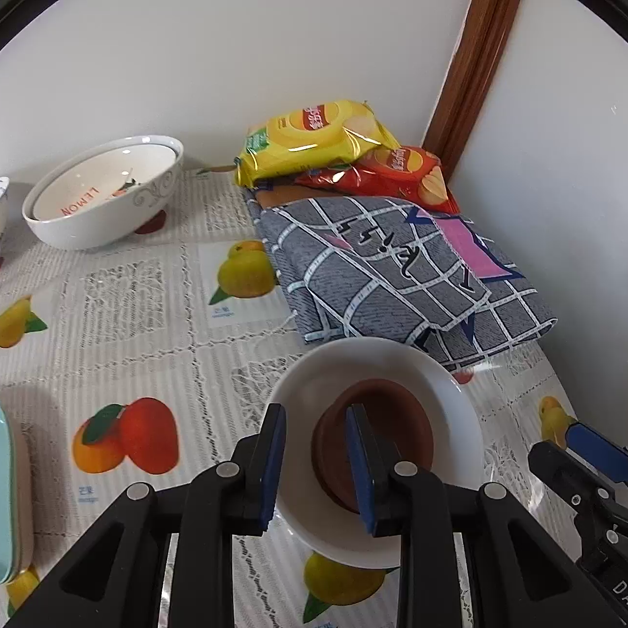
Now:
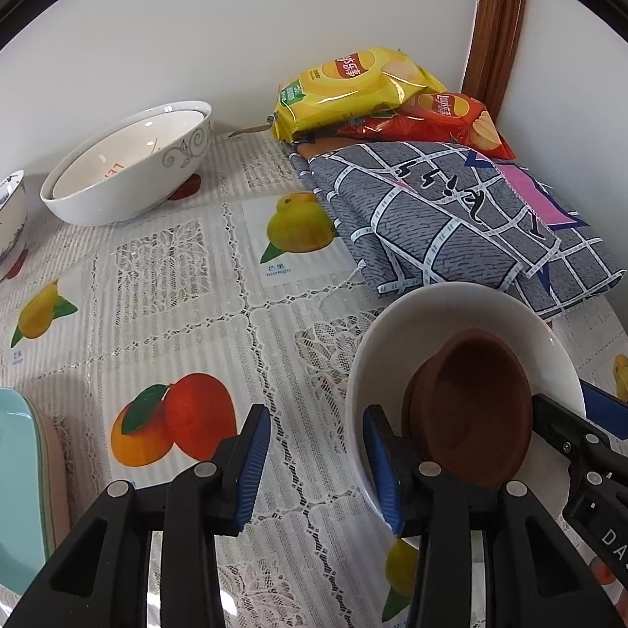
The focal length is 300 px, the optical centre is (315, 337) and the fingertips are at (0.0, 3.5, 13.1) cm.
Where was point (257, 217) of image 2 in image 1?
[210, 262]
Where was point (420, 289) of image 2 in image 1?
[333, 342]
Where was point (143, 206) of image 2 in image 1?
[112, 237]
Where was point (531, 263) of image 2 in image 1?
[453, 316]
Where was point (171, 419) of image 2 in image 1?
[125, 435]
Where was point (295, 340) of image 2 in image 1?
[231, 376]
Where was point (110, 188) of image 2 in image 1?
[85, 219]
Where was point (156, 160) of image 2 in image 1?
[128, 199]
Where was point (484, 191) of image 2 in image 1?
[420, 246]
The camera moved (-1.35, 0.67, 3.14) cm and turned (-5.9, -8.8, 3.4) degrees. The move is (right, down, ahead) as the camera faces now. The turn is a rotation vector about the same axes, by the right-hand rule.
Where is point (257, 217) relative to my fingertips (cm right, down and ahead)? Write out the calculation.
Same point in image 1: (210, 262)
Lens distortion: too large to triangulate
Estimated depth ≈ 22.6 cm
Right of the camera ≈ -4.7 cm
Down from the camera ≈ -9.7 cm
From the fingertips = (right, down, depth) - fingertips = (-4.7, -9.7, 22.6) - (0.0, 3.5, 13.1) = (-4.7, -13.2, 9.5) cm
If I closed now, would that point be between the fingertips? no
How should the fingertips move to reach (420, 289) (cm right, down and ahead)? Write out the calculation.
Same point in image 1: (333, 342)
Lens distortion: too large to triangulate
Estimated depth ≈ 12.4 cm
Right of the camera ≈ 4.6 cm
Down from the camera ≈ -2.1 cm
From the fingertips = (right, down, depth) - fingertips = (4.6, -2.1, 12.4) - (0.0, 3.5, 13.1) = (4.6, -5.6, -0.7) cm
If I closed now, would that point be between the fingertips? no
